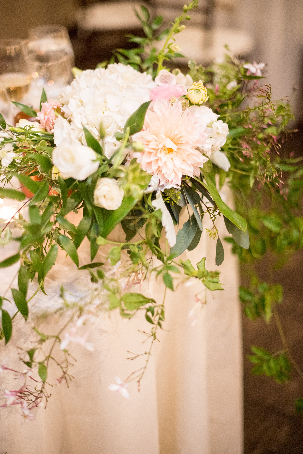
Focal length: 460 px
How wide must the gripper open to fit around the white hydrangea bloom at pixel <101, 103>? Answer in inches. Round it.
7
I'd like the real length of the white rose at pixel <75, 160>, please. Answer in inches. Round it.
2
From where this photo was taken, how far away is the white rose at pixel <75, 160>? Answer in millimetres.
548
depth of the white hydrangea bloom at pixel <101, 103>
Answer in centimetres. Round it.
67
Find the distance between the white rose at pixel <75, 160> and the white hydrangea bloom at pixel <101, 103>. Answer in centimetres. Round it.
16
